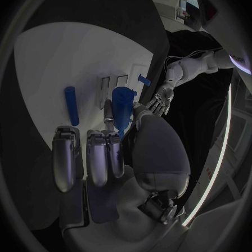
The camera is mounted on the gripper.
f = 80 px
Out of the spot at (99, 91) and the loose blue peg at (71, 105), closest to the camera is the loose blue peg at (71, 105).
In the comparison between the spot at (106, 45) and the spot at (133, 60), the closer to the camera is the spot at (106, 45).
The camera's distance to the spot at (113, 53) comes out to 11.0 cm.
